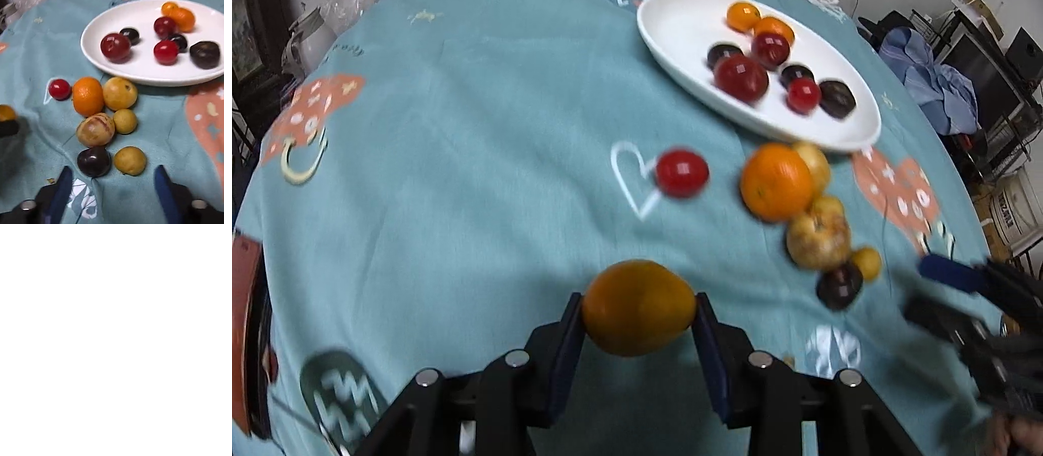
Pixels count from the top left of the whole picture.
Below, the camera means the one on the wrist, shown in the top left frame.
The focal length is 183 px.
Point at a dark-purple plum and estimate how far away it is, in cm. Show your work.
Position in the image: (93, 161)
Edge pixels: (79, 170), (109, 155)
Size in pixels = √((109 − 79)² + (170 − 155)²) = 34 px
Actual size ≈ 3.2 cm
Distance = focal length × actual size / size in pixels = 183 × 3.2 / 34 = 17.2 cm
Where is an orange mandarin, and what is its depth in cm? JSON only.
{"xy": [87, 96], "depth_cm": 19.0}
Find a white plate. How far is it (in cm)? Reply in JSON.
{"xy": [220, 19], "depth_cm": 24.3}
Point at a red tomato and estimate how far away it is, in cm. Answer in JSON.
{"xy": [59, 89], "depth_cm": 23.2}
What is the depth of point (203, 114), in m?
0.18
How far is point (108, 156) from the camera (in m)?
0.17
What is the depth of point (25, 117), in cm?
24.0
